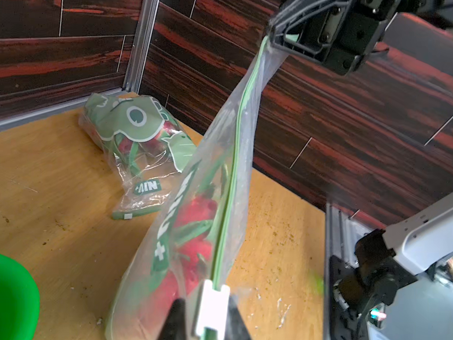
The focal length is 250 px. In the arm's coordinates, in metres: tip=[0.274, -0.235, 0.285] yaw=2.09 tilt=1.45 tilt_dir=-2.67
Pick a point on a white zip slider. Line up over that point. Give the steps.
White zip slider: pixel (213, 304)
Spot straight below the gripper: (198, 308)
Gap right in the image: about 0.002 m
Gap up in the image: about -0.003 m
Image right, in the arm's axes = (cos(yaw), sin(yaw)) = (cos(2.09), sin(2.09)) = (-0.496, 0.868)
Image up, in the arm's axes = (-sin(yaw), cos(yaw)) = (-0.868, -0.496)
Move = gap right * image right + gap up * image up = 0.002 * (-0.496, 0.868) + (-0.003) * (-0.868, -0.496) = (0.002, 0.003) m
Goal = tip + move = (0.274, -0.235) + (0.002, 0.003) = (0.276, -0.232) m
Distance to move = sqrt(0.002^2 + 0.003^2) = 0.004 m
Lined up before moving (within 0.02 m)? 0.004 < 0.02, so yes
